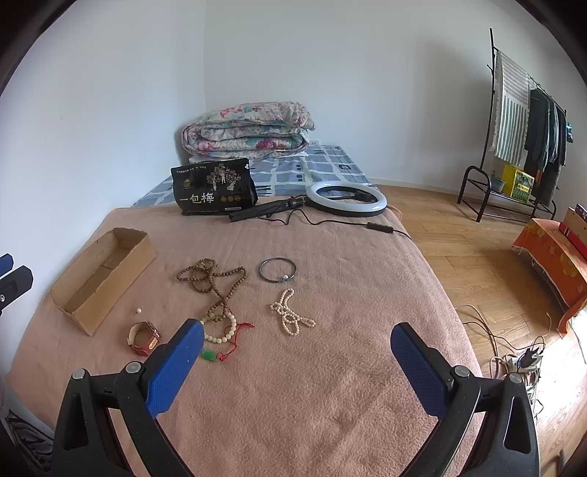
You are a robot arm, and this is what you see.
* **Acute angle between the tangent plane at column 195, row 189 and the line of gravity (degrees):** 17 degrees
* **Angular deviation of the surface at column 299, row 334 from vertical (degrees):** 90 degrees
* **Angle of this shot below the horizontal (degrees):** 33 degrees
